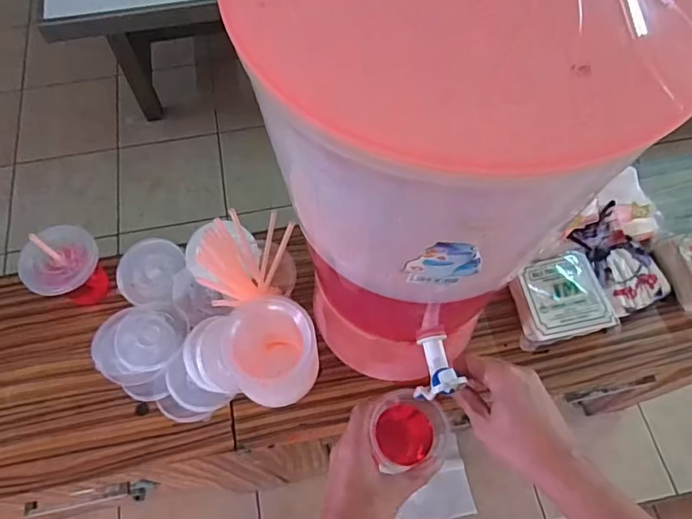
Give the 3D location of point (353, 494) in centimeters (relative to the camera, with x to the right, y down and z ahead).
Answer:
(0.7, 22.5, 50.9)

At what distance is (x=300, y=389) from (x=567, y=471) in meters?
0.264

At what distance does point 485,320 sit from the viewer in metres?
0.702

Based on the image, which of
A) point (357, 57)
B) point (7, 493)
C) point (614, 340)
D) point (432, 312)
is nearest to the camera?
point (357, 57)

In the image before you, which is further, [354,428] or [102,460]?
[102,460]

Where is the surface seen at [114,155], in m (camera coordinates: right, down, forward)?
(-0.682, -0.306, 1.563)

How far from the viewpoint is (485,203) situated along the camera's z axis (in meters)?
0.273

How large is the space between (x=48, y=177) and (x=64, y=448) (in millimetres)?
1130

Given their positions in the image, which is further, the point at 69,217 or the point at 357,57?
the point at 69,217

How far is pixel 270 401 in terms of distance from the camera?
0.553 meters

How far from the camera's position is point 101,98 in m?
1.647

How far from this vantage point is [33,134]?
1.600 m

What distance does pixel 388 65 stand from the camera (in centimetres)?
25.7

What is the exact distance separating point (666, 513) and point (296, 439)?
38.72 inches

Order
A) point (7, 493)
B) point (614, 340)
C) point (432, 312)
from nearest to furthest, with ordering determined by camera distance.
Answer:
point (432, 312) → point (7, 493) → point (614, 340)

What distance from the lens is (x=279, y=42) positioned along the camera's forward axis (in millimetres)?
255

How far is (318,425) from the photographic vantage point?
0.669 metres

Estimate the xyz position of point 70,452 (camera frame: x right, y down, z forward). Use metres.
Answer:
(-0.326, 0.228, 0.628)

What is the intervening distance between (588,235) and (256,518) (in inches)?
34.45

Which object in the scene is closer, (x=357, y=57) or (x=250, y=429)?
(x=357, y=57)

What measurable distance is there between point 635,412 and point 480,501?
41.5 centimetres

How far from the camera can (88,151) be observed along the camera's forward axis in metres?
1.575

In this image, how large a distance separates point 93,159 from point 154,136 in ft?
0.608
